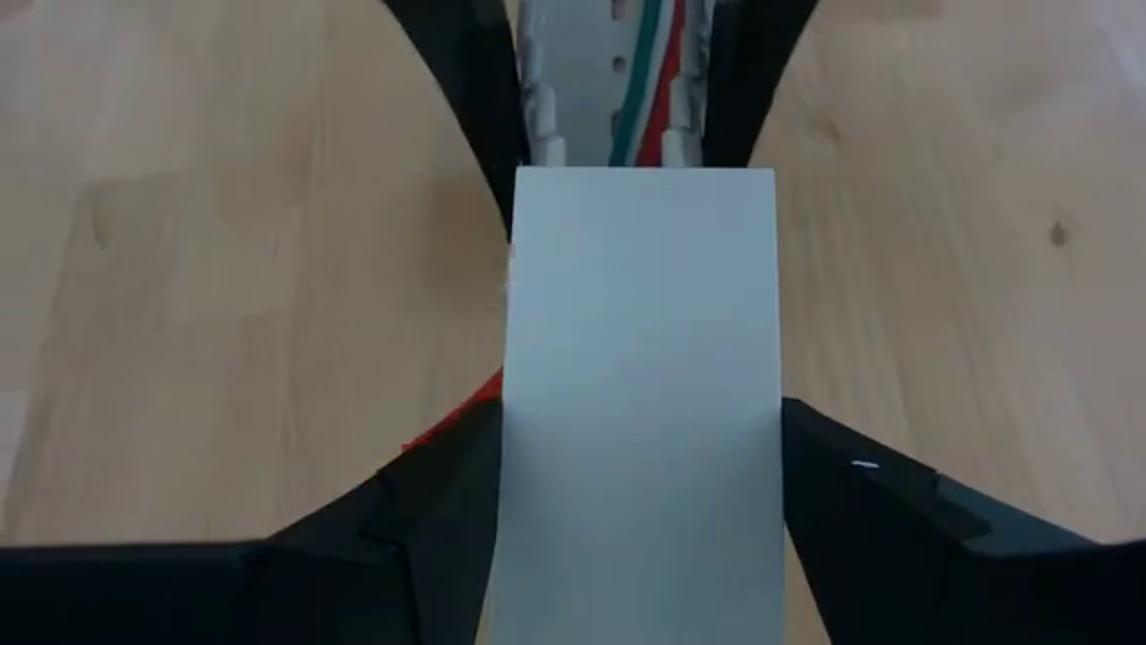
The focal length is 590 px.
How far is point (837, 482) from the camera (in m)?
0.078
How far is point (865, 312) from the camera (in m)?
0.166
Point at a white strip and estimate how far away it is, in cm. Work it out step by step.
Position in the image: (638, 561)
Opposite edges: (505, 406), (779, 406)
Apparent size = 779 - 505 = 274 px
Physical size: about 4.6 cm
Distance from the camera = focal length * physical size / apparent size = 590 * 4.6 / 274 = 9.9 cm
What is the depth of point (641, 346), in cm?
9.9
